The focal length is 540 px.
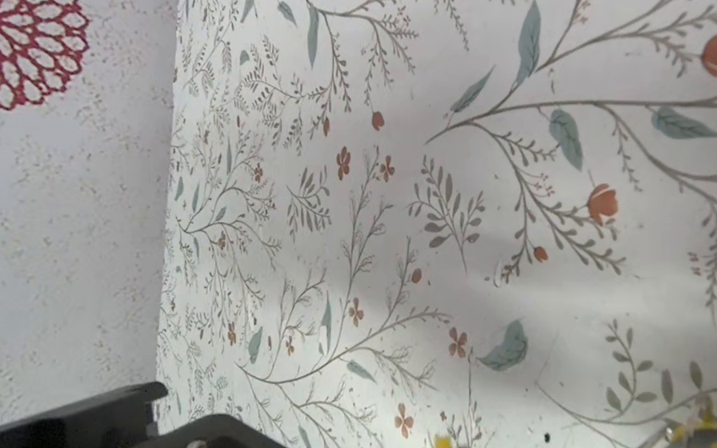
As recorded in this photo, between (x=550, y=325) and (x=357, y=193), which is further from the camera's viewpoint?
(x=357, y=193)

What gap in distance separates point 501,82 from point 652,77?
0.065 m

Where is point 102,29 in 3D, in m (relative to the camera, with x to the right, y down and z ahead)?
(-0.281, -0.208, 0.671)

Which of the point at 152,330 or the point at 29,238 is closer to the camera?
the point at 29,238

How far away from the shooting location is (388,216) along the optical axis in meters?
0.272

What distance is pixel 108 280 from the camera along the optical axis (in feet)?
2.295

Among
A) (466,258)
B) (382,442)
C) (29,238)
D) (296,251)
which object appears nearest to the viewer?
(466,258)

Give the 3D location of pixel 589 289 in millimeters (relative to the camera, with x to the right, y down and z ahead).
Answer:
(77, 20, 168)

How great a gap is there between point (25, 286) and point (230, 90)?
1.141ft

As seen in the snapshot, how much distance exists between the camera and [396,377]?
0.860ft

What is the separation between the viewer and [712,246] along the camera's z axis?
0.134m

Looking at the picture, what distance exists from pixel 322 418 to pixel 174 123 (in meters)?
0.413

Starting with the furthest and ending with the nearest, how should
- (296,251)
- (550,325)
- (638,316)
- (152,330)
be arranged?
1. (152,330)
2. (296,251)
3. (550,325)
4. (638,316)

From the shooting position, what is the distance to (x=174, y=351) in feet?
1.969

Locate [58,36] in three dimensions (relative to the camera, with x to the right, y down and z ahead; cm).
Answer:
(-31.6, -19.2, 65.3)

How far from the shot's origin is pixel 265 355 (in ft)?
1.311

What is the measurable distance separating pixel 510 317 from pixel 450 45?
0.376 ft

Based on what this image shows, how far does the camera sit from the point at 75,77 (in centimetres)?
66.3

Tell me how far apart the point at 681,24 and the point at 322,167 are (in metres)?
0.225

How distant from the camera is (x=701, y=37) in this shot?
0.137 m

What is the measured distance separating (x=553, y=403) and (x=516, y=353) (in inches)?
0.88

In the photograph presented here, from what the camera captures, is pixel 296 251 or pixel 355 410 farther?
pixel 296 251

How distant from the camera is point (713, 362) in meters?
0.132
